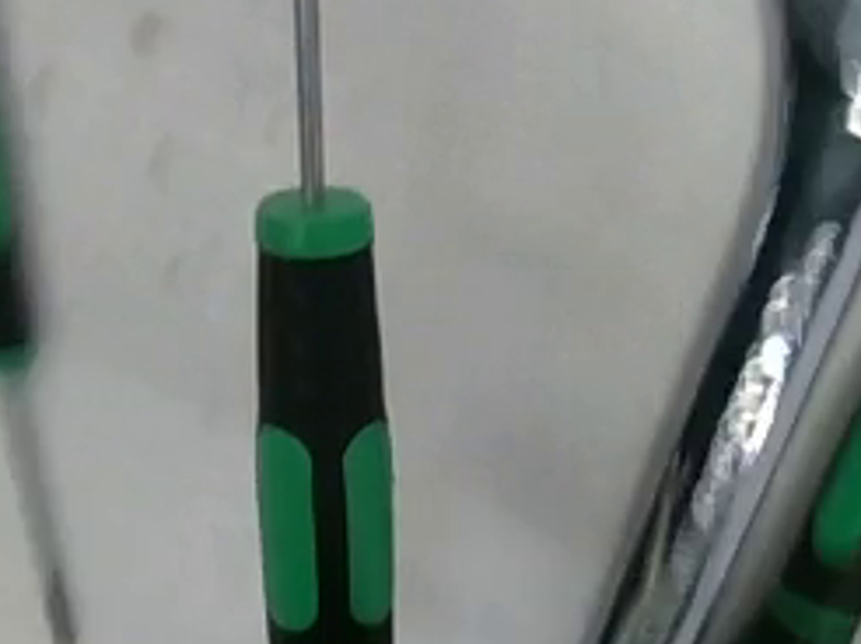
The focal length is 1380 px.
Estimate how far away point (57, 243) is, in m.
0.187
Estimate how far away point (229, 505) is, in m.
0.202
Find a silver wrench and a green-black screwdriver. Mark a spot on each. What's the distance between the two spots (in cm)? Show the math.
Silver wrench: at (834, 180), depth: about 16.8 cm
Green-black screwdriver: at (337, 530), depth: about 12.1 cm
Gap across the image: about 7.3 cm
Depth gap = 16.8 - 12.1 = 4.7 cm
Straight-line distance = sqrt(gap across the image^2 + depth gap^2) = sqrt(7.3^2 + 4.7^2) = 8.7 cm
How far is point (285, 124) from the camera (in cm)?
17.7
